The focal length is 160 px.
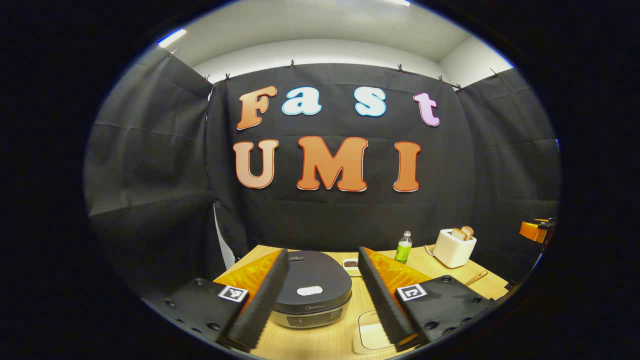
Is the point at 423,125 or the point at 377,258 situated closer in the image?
the point at 377,258

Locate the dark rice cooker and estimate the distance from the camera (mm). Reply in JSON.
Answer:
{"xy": [312, 295], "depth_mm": 227}

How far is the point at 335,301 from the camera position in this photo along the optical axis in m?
0.221

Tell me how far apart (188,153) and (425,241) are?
1.621 meters

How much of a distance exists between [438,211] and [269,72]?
1.565 m

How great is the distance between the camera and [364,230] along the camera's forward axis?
82.6cm

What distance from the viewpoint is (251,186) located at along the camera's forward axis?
89.2 centimetres

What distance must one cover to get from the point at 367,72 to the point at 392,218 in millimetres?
1082

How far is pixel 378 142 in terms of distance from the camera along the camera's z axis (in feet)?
2.666

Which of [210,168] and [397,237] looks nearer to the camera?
[397,237]

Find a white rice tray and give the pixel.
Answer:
(369, 336)

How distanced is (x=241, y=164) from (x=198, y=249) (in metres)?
0.708

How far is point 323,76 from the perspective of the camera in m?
0.830

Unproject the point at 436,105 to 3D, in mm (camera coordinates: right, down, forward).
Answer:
(810, -610, 774)

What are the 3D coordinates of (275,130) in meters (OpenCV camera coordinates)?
(-0.260, -0.338, 0.849)

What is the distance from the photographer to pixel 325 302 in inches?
8.29

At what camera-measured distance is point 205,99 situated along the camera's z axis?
32.66 inches

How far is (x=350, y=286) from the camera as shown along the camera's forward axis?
261 mm

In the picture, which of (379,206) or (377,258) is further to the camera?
(379,206)
